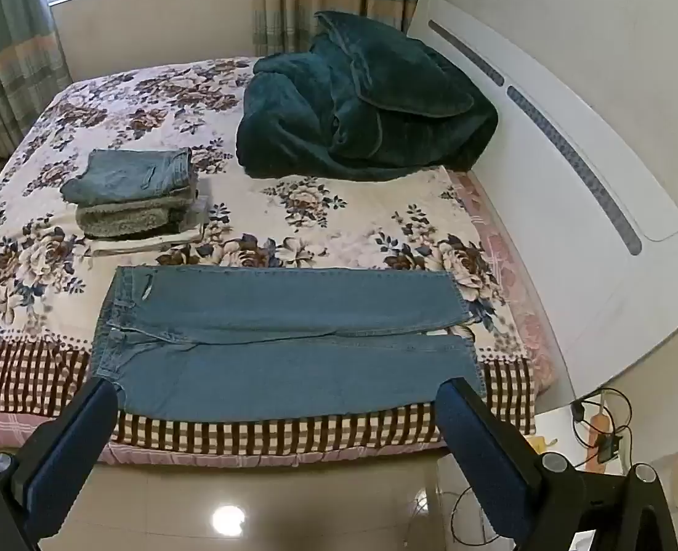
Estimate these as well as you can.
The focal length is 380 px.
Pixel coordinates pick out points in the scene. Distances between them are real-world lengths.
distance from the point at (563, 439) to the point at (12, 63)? Measured point to point, the point at (563, 439) and the point at (12, 63) are 282.7 cm apart.
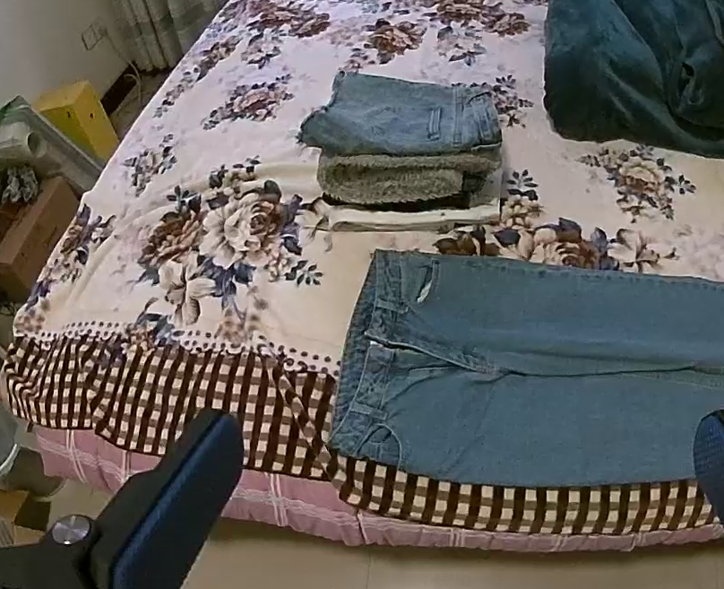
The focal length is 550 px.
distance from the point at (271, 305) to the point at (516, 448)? Measured point to point, the point at (271, 305) and the point at (516, 448) are 42.2 cm apart.
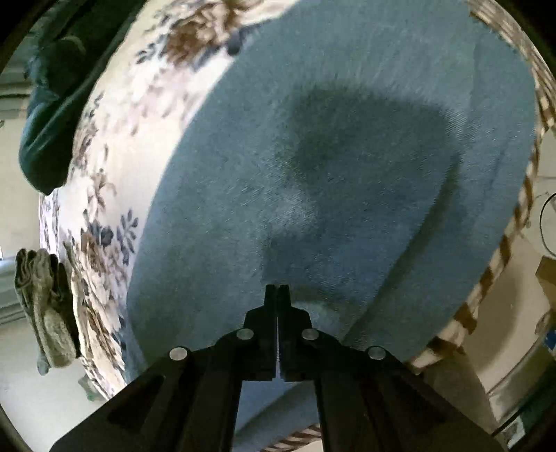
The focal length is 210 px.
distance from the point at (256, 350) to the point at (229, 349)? Measured point to point, the point at (256, 350) and the point at (229, 349) are 1.1 cm apart.
